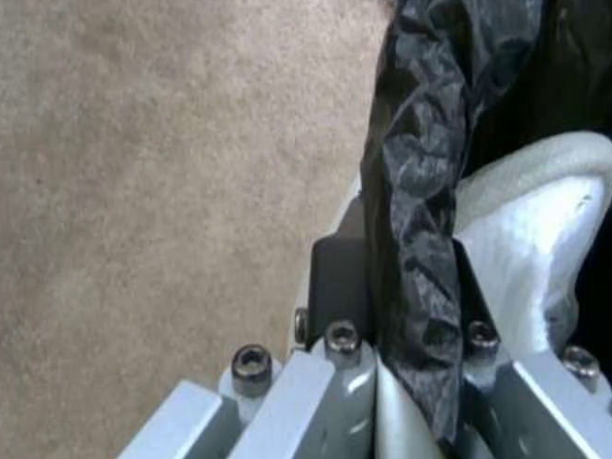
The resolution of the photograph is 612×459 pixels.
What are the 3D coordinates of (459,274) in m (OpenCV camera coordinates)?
(0.041, 0.009, 0.118)

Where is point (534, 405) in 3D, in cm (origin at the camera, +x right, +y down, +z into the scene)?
(4.2, 2.4, 8.1)

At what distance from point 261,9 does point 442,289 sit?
53.5 centimetres

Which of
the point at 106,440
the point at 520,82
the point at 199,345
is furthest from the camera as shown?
the point at 199,345

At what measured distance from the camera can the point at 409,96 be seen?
0.403 ft

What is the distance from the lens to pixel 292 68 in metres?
0.566

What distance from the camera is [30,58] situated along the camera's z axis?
479mm

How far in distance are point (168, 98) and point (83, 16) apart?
117 millimetres

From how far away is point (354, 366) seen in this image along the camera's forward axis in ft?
0.333

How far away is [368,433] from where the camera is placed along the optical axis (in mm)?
101

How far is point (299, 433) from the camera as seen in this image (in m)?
0.080

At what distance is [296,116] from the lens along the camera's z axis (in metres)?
0.545

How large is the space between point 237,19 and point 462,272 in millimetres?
502

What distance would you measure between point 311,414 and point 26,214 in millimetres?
428

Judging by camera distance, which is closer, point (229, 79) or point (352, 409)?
point (352, 409)

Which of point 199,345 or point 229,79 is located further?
point 229,79

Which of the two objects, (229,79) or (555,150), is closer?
(555,150)

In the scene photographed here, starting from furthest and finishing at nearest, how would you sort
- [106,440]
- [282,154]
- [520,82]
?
[282,154], [106,440], [520,82]

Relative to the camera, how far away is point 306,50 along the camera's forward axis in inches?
22.93

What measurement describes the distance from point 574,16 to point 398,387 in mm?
116

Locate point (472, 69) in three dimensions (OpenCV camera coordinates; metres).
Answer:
(0.048, -0.034, 0.127)

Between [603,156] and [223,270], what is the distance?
0.366 metres

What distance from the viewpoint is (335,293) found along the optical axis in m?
0.118
